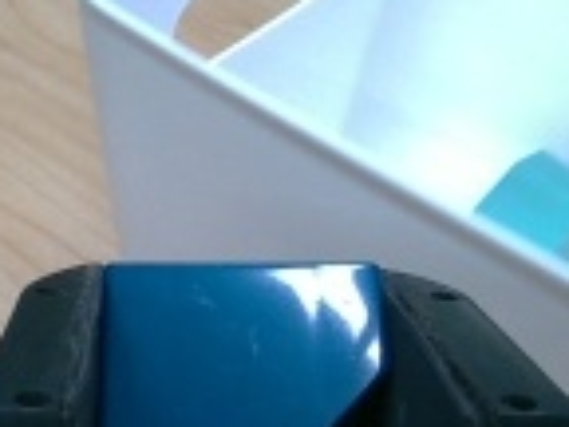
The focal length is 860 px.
the depth at the blue brick near (231, 381)?
A) 94 millimetres B) 191 millimetres
A)
What distance is the point at (472, 136) from the camera at?
A) 204 millimetres B) 606 millimetres C) 351 millimetres D) 1044 millimetres
C)
Work out how far the point at (258, 381) is from the camera's viewpoint.
A) 31 millimetres B) 45 millimetres C) 65 millimetres D) 95 millimetres
D)
For this image, determine the depth of the point at (17, 5).
A) 741 millimetres B) 263 millimetres C) 442 millimetres
C)
What's farther from the viewpoint: the point at (373, 92) or the point at (195, 152)?
A) the point at (195, 152) B) the point at (373, 92)
B)
depth of the point at (13, 73)
A) 595 millimetres B) 272 millimetres C) 184 millimetres D) 402 millimetres
D)
